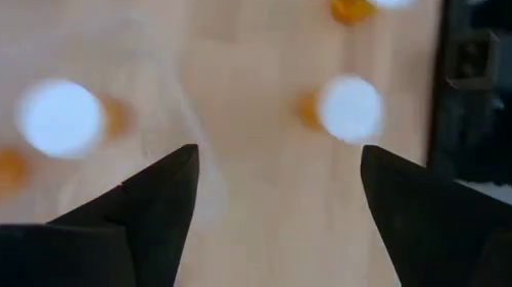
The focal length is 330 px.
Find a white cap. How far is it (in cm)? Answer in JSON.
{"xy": [60, 114], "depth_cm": 20.0}
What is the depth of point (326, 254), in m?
0.29
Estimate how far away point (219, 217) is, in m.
0.28
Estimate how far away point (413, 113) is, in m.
0.31
